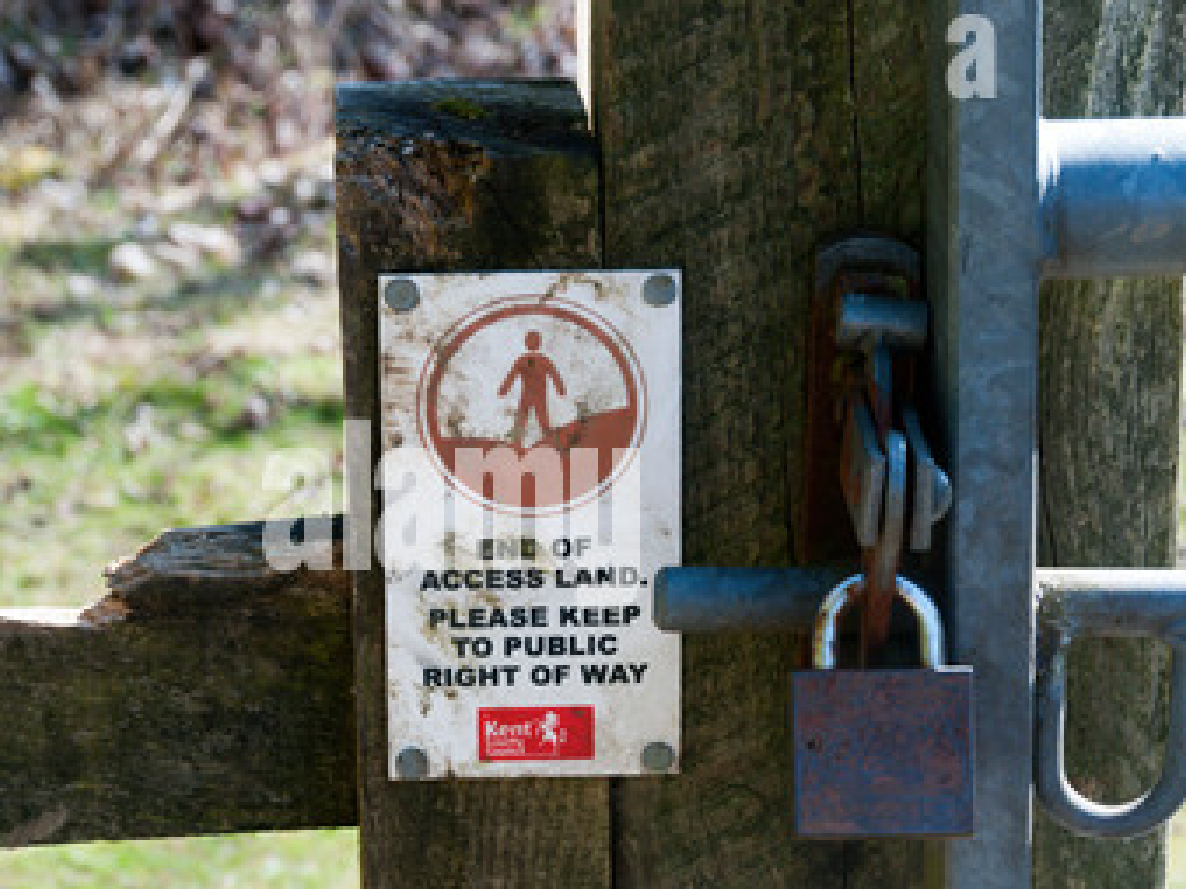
I'm curious how wide the metal padlock at (883, 733) is.

about 5 centimeters

I'm curious how long the padlock shackle at (851, 596) is.

about 4 centimeters

Edge to edge, how wide is the white sign with red border at (530, 523)?

about 10 centimeters

Width of the metal bracket at (869, 421) please.

about 3 centimeters

Do you think the metal padlock at (883, 733) or the metal bracket at (869, 421) is bigger in real life?

the metal bracket

The white sign with red border at (530, 523) length?

about 17 centimeters

